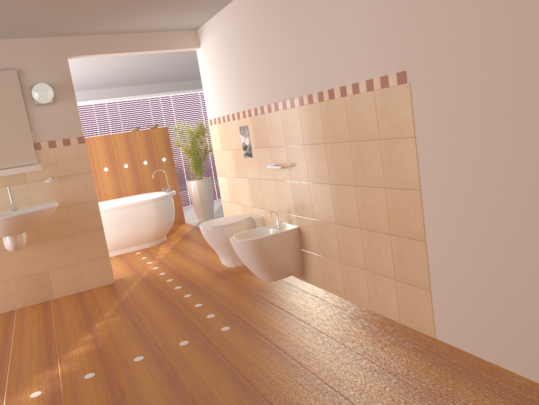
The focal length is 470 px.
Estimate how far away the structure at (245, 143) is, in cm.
411.7
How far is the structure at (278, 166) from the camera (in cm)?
359.7
